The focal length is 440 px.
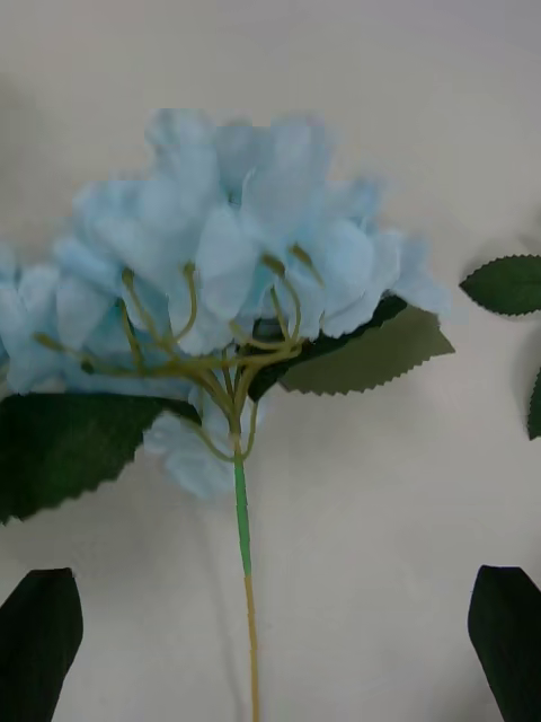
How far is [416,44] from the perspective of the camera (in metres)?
0.229

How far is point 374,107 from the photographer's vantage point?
0.737 feet

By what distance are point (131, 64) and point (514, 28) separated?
7.90 inches

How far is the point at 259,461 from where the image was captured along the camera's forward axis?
0.206 m

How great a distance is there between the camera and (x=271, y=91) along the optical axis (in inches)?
8.89

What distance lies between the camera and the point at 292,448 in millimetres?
206

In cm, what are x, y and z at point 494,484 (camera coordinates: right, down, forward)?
(10.6, 5.7, 20.4)

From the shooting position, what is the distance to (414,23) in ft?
0.754

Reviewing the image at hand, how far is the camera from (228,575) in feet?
0.656

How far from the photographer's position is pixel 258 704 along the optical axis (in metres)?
0.194

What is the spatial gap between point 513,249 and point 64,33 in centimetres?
25.6

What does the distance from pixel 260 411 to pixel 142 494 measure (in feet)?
0.219

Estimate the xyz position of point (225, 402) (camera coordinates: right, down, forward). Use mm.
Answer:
(-16, 16, 182)

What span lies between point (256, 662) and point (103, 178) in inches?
9.44

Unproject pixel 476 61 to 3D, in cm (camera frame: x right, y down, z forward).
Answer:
(11.0, -15.6, 22.7)

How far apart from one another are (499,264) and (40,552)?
25.1cm

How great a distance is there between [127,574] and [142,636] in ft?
0.092

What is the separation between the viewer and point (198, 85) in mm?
226
